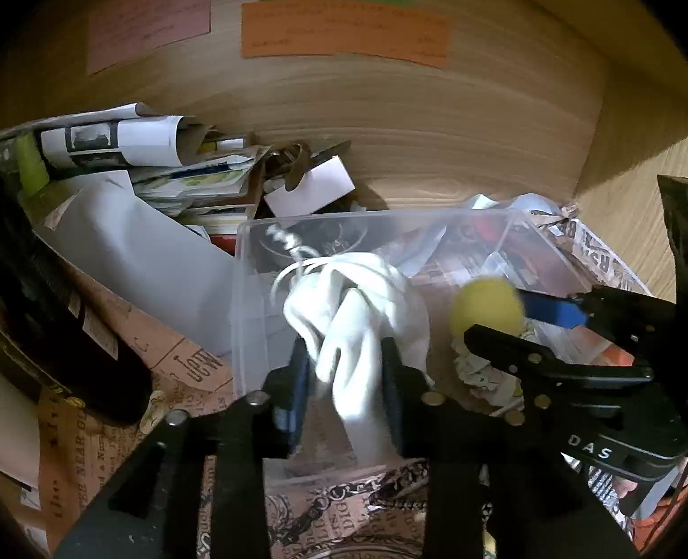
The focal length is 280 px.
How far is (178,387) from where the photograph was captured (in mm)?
165

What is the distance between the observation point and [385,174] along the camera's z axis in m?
0.298

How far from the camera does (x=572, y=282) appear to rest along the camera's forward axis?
0.560 ft

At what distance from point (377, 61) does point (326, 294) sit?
0.235 meters

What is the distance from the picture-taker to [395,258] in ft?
0.828

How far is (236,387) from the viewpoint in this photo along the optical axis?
0.101 metres

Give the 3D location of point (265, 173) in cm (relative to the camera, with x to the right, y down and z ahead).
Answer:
(-6.7, -9.0, 21.5)

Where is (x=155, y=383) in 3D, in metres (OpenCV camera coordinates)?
(-0.149, 0.082, 0.169)

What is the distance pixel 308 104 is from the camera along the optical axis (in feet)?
0.740

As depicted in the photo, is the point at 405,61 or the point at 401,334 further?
the point at 405,61

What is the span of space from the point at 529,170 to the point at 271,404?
1.406ft

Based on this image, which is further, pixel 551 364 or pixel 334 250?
pixel 334 250

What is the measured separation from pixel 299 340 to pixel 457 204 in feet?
1.036

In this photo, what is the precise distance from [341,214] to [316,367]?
4.94 inches

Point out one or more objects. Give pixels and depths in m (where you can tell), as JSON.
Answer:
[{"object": "small white box", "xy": [311, 190], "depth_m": 0.217}, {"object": "orange paper label", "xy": [346, 34]}, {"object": "clear plastic bin", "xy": [257, 230]}]

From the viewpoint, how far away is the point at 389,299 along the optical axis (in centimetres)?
12.1

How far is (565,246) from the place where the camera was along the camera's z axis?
33.8 cm

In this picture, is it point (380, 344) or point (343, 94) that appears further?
point (343, 94)
